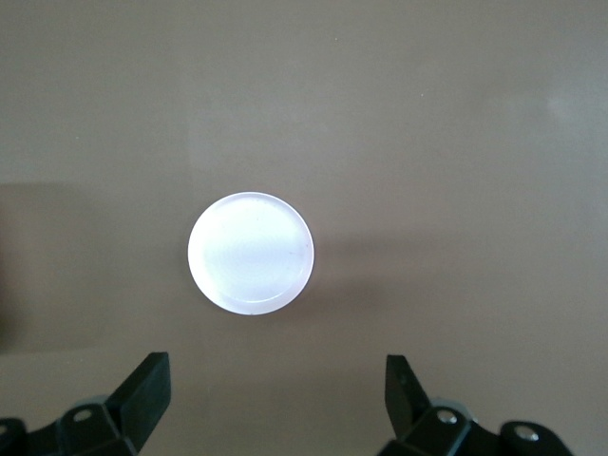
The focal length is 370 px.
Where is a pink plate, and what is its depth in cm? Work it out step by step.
Location: (250, 252)
Edges: (187, 253), (313, 253)
Size in the image = 313 - 187 = 126 px
Real size ~ 18.6 cm
Distance = focal length * real size / size in the image = 370 * 18.6 / 126 = 54.6 cm
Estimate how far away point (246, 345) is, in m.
0.58
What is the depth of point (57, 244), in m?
0.55
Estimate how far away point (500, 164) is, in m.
0.56
